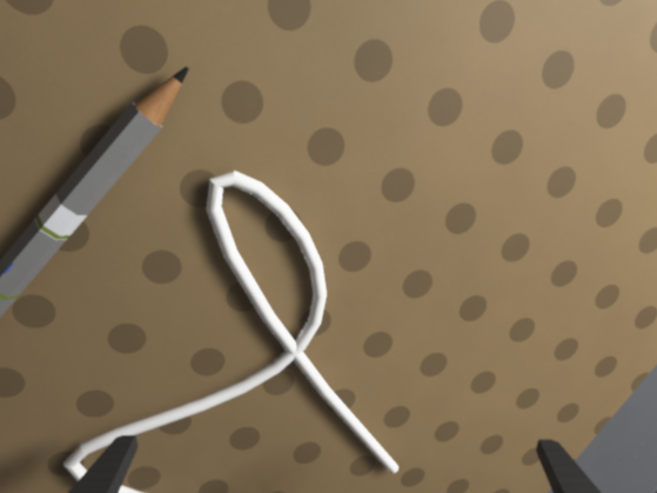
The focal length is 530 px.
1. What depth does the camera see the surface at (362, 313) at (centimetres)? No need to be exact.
16
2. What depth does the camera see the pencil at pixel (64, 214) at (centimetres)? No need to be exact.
12
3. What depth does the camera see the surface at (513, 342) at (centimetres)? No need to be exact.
18
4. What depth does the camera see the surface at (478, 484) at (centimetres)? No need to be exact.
21
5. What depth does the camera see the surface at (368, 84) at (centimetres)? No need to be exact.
13
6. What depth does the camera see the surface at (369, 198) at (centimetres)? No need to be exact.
14
